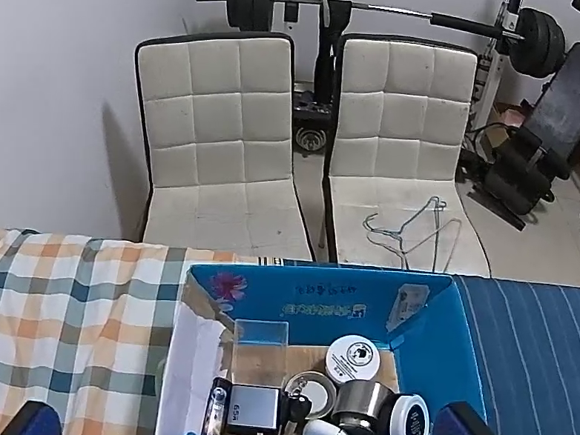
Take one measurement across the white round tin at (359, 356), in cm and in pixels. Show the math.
True size ~ 6.9 cm
Edge pixels: (324, 362), (380, 354)
Apparent size = sqrt((380 - 324)**2 + (362 - 354)**2) = 57 px
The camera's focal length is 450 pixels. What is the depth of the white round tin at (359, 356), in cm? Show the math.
Depth = focal length * true size / apparent size = 450 * 6.9 / 57 = 54.5 cm
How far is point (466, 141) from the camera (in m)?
2.03
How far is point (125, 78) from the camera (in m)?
1.31
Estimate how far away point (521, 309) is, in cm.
61.6
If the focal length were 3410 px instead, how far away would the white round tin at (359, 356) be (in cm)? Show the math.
Depth = focal length * true size / apparent size = 3410 * 6.9 / 57 = 412.8 cm
